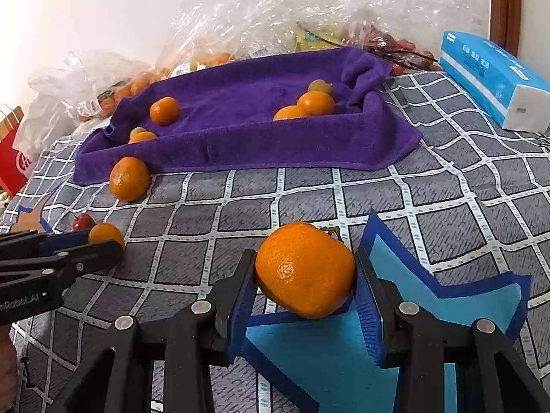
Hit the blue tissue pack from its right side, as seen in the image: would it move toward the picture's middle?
yes
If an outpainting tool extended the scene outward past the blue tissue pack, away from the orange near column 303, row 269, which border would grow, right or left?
right
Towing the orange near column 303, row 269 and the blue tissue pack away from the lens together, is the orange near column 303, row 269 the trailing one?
yes
